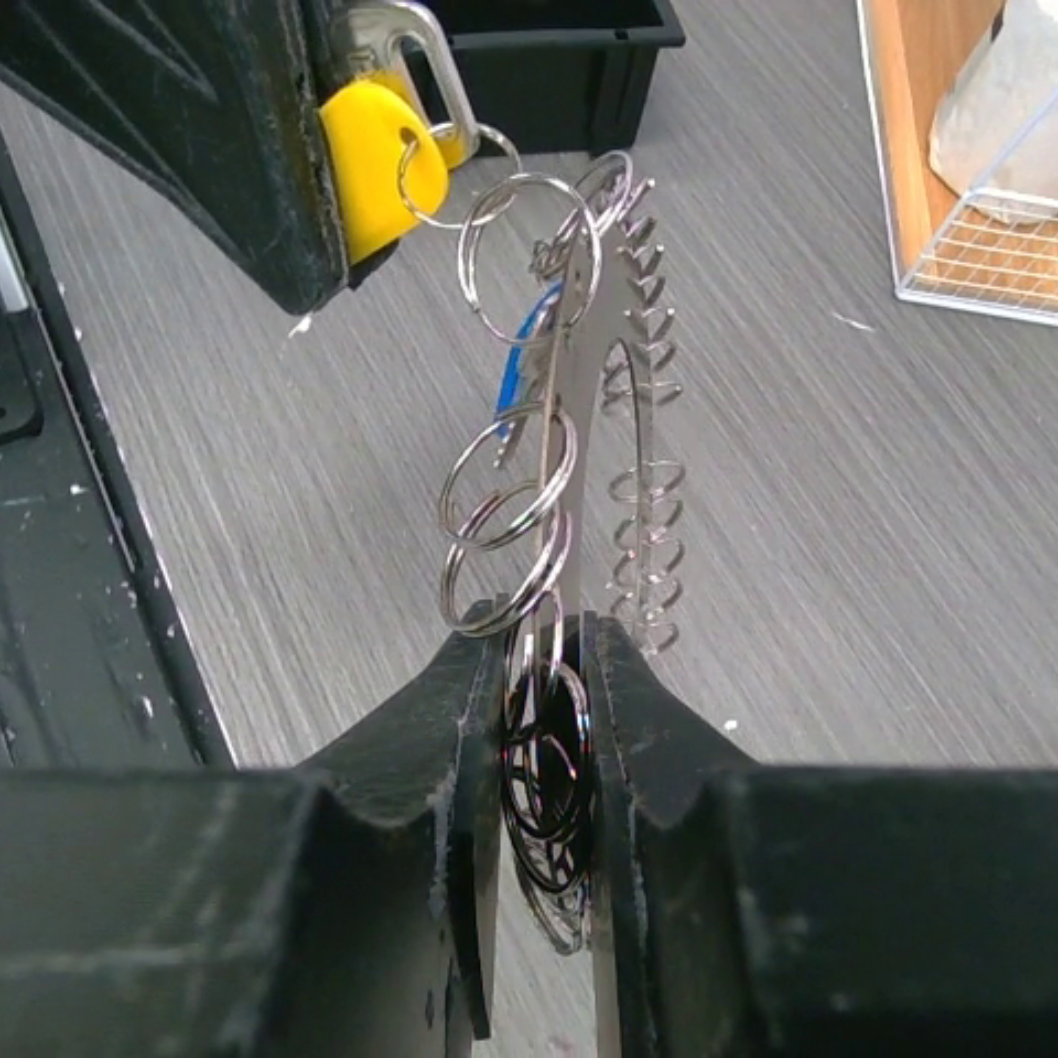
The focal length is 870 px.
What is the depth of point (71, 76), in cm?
13.5
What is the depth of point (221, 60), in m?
0.12
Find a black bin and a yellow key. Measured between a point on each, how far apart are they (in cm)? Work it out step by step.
Black bin: pixel (556, 71), depth: about 44.0 cm
Yellow key: pixel (366, 120), depth: about 12.9 cm
Offset in the image plane: about 17.5 cm
Depth offset = 44.0 - 12.9 = 31.1 cm
Total distance = sqrt(offset in the image plane^2 + depth offset^2) = sqrt(17.5^2 + 31.1^2) = 35.7 cm
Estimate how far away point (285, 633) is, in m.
0.36
